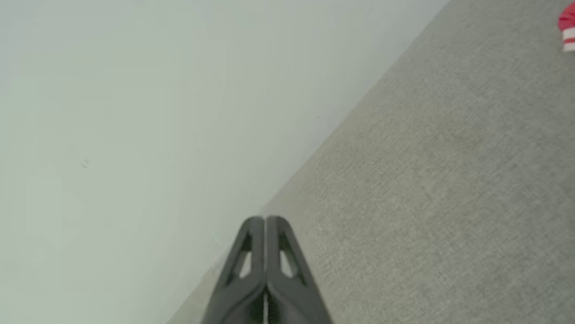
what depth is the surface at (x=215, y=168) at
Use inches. The surface at (x=215, y=168) sits about 27.0 inches away.
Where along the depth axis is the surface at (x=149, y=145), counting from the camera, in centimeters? Around 66.3 centimeters.
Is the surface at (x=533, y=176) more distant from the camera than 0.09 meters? Yes.
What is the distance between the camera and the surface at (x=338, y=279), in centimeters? Approximately 27.6 centimeters.
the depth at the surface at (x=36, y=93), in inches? About 24.4 inches.
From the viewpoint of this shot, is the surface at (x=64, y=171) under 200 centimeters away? Yes.
